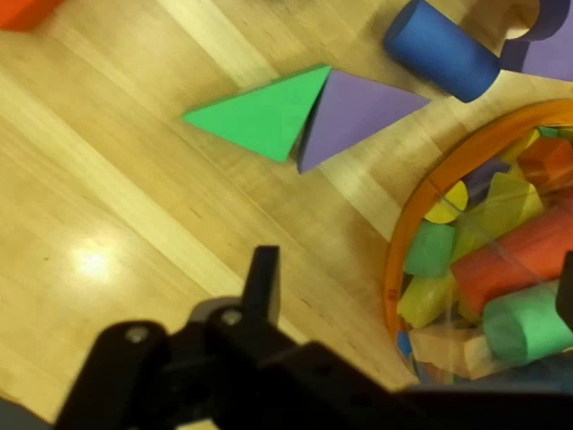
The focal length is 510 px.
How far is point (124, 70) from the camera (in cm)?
34.9
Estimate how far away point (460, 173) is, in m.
0.368
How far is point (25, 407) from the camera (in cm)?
41.8
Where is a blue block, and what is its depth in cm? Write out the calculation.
Location: (428, 44)
Edges: (395, 19), (488, 88)
Span in pixels = sqrt((488 - 395)^2 + (88 - 19)^2) = 116 px
Physical span: about 7.8 cm
Distance = focal length * physical span / span in pixels = 510 * 7.8 / 116 = 34.3 cm
